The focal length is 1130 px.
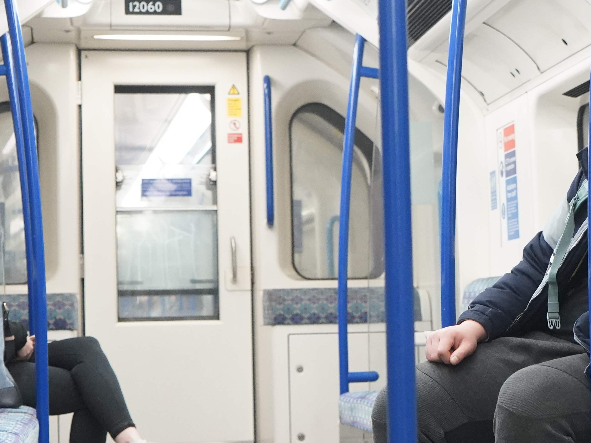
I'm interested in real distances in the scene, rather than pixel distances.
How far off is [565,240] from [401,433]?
1053mm

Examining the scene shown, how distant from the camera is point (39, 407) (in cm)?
389

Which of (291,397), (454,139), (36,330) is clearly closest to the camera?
(454,139)

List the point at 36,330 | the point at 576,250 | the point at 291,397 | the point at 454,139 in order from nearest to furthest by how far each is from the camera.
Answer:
1. the point at 576,250
2. the point at 454,139
3. the point at 36,330
4. the point at 291,397

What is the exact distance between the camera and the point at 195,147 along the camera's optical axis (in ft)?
21.2

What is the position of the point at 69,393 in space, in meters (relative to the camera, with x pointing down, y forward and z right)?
(0.68, 4.63, -0.89)

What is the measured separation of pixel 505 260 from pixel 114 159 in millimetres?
2423

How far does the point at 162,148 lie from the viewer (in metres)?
6.44

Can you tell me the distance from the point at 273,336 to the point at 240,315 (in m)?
0.31

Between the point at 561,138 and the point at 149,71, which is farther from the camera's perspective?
the point at 149,71

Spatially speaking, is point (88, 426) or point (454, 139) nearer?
point (454, 139)

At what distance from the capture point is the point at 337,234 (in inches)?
235

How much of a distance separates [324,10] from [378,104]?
320 centimetres

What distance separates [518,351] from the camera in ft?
8.08

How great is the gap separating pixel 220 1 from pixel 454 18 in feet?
11.1

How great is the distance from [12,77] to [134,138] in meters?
2.69

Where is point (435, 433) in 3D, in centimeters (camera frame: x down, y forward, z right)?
(46, 244, 30)

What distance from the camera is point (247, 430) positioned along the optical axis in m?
6.24

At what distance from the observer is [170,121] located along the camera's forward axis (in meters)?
6.48

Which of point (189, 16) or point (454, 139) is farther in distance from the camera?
point (189, 16)

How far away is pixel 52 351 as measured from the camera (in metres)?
4.64

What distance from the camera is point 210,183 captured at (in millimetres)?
6441

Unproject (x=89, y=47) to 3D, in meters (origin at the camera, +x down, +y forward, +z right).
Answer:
(-0.94, 6.38, -1.10)
